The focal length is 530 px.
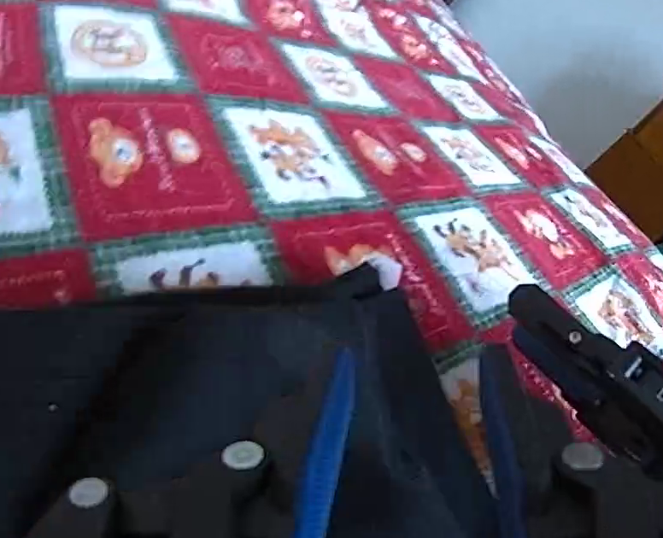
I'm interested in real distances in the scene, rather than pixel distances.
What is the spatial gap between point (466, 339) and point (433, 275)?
45 millimetres

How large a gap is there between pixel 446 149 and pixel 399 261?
0.534 ft

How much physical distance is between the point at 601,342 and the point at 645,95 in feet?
6.702

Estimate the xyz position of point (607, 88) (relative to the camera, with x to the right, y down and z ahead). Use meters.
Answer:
(1.130, -0.745, 1.845)

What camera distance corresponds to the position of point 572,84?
6.449 feet

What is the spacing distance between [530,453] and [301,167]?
0.840ft

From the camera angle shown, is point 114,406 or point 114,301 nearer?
point 114,406

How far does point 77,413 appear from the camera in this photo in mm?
164

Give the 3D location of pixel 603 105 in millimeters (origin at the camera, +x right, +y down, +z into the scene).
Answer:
(1115, -674, 1871)

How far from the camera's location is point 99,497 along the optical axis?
7.1 centimetres

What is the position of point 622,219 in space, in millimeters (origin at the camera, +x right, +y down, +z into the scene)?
(322, -52, 515)

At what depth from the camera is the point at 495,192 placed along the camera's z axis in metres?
0.410

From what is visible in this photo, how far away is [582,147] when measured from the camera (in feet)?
6.452

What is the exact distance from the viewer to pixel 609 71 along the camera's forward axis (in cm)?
183.1

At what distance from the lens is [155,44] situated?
1.016 feet

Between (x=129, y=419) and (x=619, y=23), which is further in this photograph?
(x=619, y=23)

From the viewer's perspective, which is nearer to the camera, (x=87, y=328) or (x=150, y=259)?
(x=87, y=328)

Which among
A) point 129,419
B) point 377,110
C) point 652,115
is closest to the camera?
point 129,419

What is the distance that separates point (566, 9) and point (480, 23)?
0.459 m

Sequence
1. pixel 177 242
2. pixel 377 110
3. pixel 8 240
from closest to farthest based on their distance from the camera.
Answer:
pixel 8 240 < pixel 177 242 < pixel 377 110

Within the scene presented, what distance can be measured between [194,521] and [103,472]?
10.9 cm

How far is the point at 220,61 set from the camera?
1.101ft

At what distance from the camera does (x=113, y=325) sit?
7.25 inches
